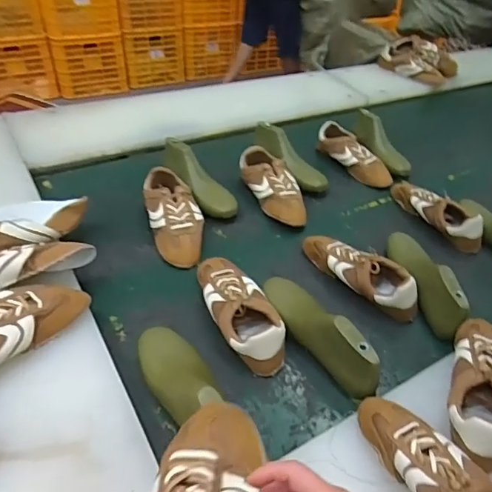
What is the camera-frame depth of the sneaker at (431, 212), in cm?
107.1
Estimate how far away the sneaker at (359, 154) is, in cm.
122.7
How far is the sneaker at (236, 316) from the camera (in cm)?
78.1
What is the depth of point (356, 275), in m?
0.838
